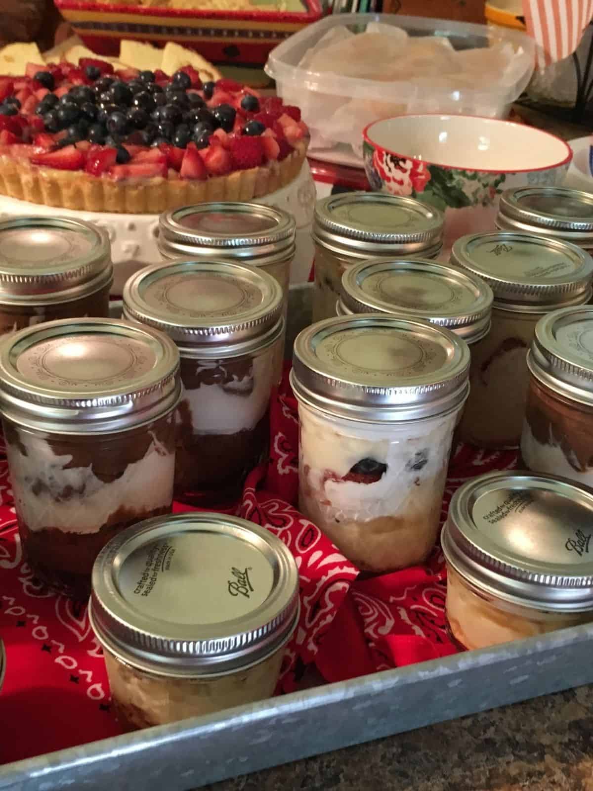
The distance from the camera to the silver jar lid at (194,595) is 0.436 m.
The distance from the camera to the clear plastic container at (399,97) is 0.852 m.
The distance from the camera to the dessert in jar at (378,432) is 0.490 m.
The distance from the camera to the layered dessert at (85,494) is 0.482 m.
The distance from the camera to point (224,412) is 0.543 m.
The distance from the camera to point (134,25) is 1.016 m.
